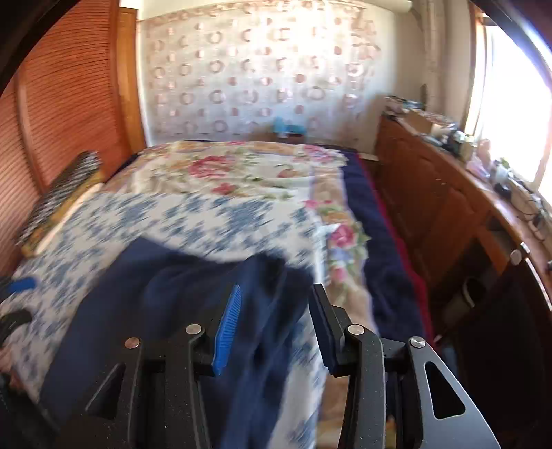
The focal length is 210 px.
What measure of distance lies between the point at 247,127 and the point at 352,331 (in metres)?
2.04

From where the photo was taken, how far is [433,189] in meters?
0.98

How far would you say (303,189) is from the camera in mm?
896

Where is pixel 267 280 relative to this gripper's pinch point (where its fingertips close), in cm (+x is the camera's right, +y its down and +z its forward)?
(-0.9, 0.7, 6.9)

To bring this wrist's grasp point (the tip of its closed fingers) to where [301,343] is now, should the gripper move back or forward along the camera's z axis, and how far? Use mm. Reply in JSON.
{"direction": "forward", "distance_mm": 58}

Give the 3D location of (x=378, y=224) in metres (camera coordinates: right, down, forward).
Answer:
(0.384, -0.036, 0.740)

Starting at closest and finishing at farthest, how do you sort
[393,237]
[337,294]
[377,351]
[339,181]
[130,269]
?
1. [377,351]
2. [130,269]
3. [337,294]
4. [393,237]
5. [339,181]

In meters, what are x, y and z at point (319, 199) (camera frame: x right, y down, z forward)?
(0.176, -0.141, 0.846)

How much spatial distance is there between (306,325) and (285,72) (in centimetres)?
191.9

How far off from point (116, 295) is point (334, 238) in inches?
24.42

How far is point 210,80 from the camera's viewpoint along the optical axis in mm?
1488

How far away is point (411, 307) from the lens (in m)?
0.48

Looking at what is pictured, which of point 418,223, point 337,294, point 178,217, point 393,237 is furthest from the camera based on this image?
point 418,223

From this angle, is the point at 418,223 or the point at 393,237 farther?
the point at 418,223

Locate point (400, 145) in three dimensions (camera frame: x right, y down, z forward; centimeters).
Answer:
(94.5, -67.8, 133.6)

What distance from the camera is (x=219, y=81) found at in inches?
59.13

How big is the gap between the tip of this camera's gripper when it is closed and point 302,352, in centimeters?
9.5

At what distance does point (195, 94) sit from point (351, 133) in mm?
1503

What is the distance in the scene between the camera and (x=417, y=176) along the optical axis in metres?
1.14

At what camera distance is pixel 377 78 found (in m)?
1.34

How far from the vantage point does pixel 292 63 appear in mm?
1369

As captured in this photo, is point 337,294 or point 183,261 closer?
point 183,261

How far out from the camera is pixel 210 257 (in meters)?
0.27

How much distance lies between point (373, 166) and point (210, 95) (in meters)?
1.64

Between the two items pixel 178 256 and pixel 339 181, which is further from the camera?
pixel 339 181

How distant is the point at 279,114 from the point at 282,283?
74.08 inches

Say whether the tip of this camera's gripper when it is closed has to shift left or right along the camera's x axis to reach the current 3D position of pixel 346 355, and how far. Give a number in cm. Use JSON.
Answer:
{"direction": "right", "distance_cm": 2.6}
